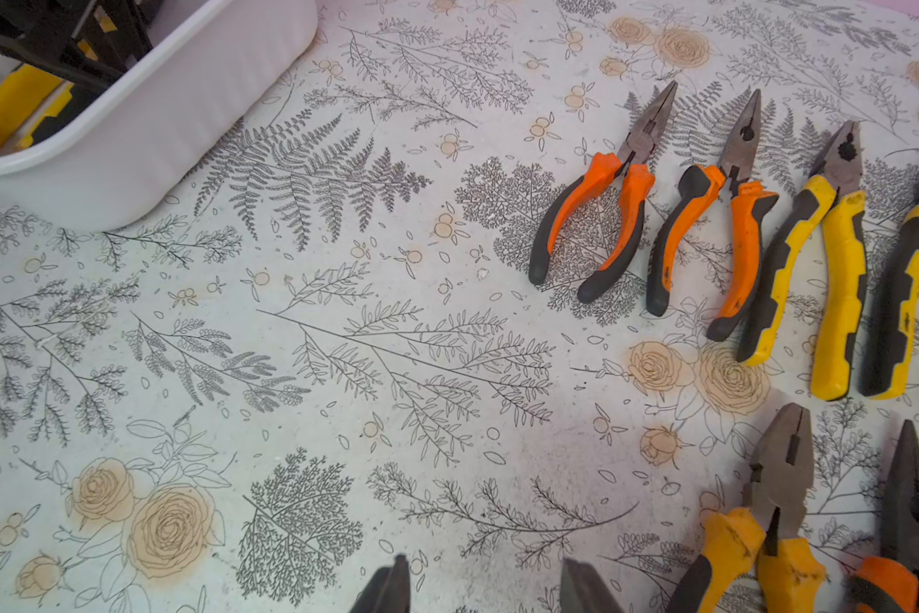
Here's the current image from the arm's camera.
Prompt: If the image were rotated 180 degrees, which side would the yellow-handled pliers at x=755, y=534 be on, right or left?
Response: Left.

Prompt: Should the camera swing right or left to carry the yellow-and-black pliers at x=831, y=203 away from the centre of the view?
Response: Left.

